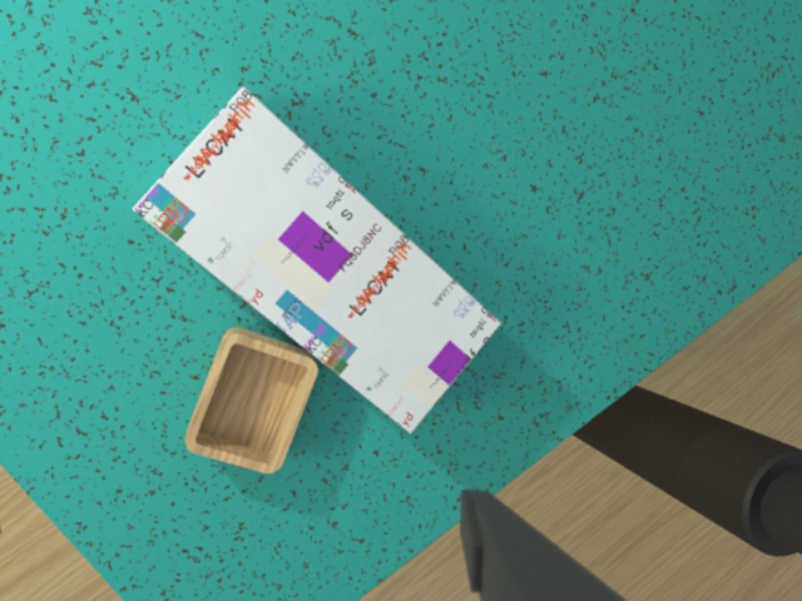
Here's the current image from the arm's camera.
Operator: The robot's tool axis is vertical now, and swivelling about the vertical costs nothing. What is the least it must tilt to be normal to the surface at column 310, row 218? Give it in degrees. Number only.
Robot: 0
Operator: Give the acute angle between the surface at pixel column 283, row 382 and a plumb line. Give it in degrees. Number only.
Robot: 90
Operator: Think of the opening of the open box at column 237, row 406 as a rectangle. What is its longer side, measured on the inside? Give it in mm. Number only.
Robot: 65
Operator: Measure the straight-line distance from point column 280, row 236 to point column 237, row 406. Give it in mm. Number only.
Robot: 119
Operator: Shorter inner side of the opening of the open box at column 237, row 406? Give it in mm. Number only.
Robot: 49
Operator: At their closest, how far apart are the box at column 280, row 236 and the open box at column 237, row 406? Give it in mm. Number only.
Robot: 4
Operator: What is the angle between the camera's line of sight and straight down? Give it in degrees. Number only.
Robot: 15
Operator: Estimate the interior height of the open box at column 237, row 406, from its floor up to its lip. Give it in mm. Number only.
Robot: 22
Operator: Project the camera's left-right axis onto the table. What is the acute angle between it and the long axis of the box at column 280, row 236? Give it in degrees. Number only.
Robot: 41
